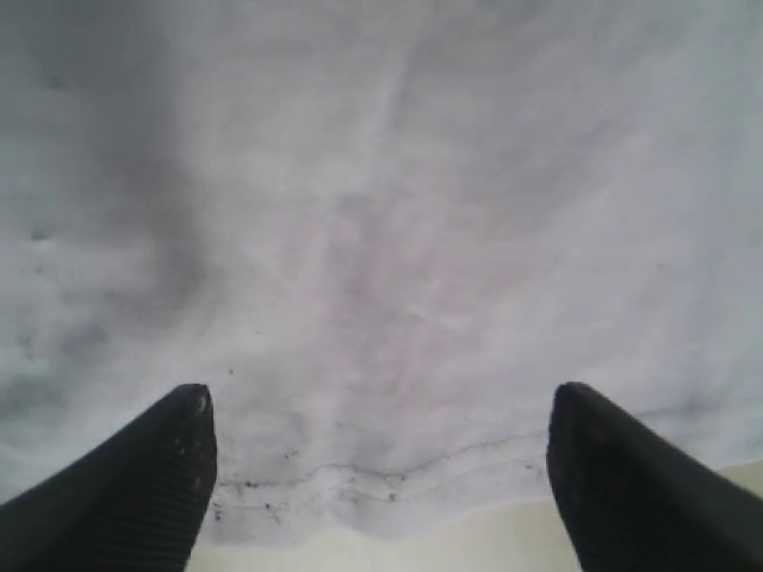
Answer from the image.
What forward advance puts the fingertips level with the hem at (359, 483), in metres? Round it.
~0.03 metres
